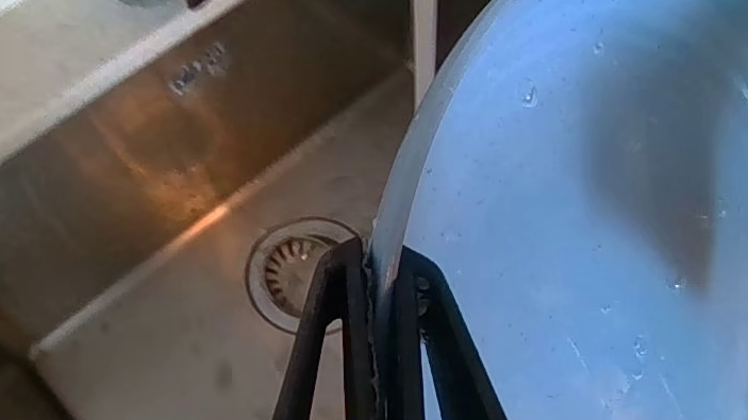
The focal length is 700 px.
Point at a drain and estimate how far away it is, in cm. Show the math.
Pixel: (293, 246)
Edge pixels: (259, 313), (318, 218)
Size in the image = √((318 − 259)² + (313 − 218)²) = 112 px
Physical size ≈ 10.7 cm
Distance from the camera = focal length × physical size ÷ size in the image = 700 × 10.7 ÷ 112 = 66.9 cm
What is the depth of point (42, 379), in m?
0.59
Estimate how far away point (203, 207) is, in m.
0.64
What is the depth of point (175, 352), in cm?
60.4
